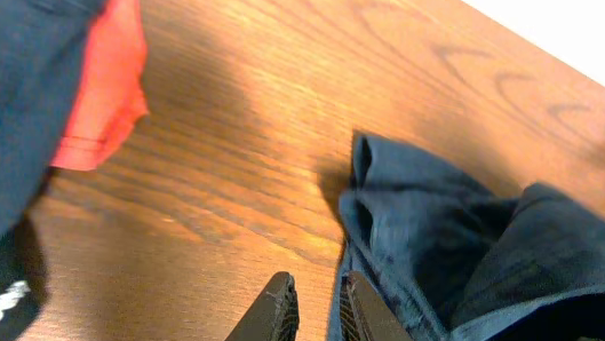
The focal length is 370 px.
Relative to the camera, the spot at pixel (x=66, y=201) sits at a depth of 22.0 cm.
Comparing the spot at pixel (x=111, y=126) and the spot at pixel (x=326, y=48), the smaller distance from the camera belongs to the spot at pixel (x=111, y=126).
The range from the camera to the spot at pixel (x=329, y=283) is 27.6 cm.
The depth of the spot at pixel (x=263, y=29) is 31.1 cm.
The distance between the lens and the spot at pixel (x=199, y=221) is 24.8 cm.
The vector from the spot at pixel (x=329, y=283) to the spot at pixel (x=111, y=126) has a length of 18.0 cm.
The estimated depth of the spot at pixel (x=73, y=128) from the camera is 20.8 cm.
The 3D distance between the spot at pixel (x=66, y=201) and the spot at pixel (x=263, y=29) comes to 19.4 cm.
